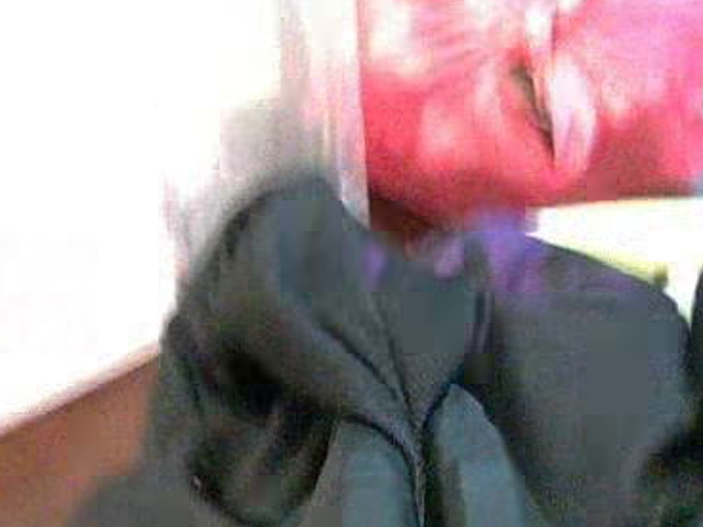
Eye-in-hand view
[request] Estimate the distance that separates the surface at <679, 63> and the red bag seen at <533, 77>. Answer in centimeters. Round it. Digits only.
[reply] 7
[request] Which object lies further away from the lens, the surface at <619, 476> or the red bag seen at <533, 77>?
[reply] red bag seen at <533, 77>
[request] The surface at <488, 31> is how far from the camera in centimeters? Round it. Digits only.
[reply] 35
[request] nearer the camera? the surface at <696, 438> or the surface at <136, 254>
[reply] surface at <696, 438>
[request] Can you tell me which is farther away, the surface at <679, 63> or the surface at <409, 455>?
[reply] surface at <679, 63>
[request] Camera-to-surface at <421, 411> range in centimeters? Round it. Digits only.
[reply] 9
